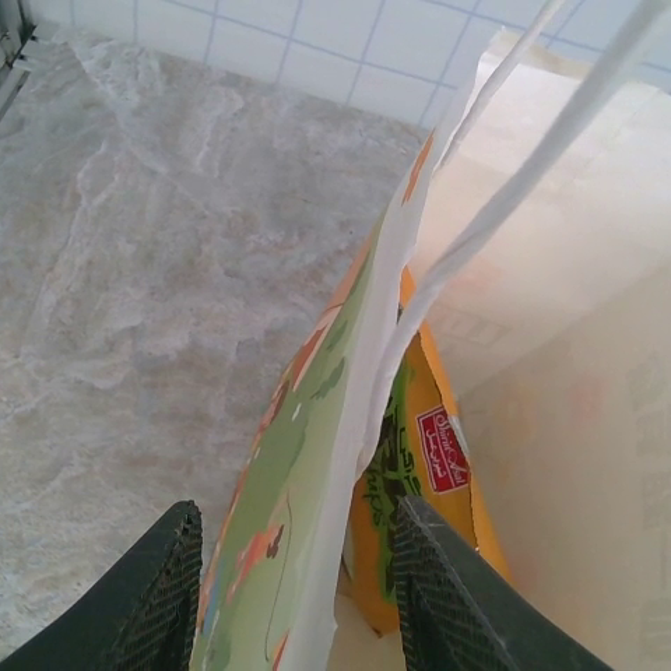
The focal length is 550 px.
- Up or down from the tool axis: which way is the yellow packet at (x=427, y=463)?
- down
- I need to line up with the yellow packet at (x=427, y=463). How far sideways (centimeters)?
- right: 5.3 cm
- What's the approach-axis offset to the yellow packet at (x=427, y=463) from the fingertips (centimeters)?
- 10.5 cm
